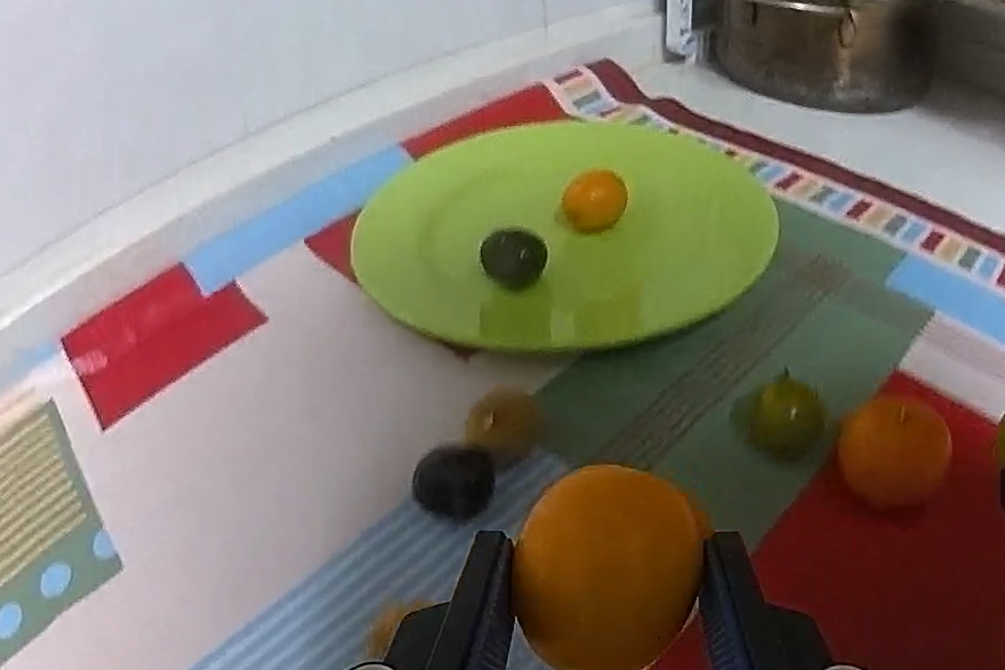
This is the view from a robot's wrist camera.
The dark fruit at 452,481 vs the steel pot at 814,37: smaller in real life is the dark fruit.
the dark fruit at 452,481 is the destination; in depth from the camera, the steel pot at 814,37 goes closer
The dark fruit at 452,481 is the target; the vertical direction the lime green plate at 693,238 needs to travel in the image is down.
the depth move for the lime green plate at 693,238 to reach the dark fruit at 452,481, relative to the camera, is closer
The steel pot at 814,37 lies, in relation to the dark fruit at 452,481, on the right side of it in the image.
In order to be centred horizontally, the lime green plate at 693,238 would have to be shifted to the left.
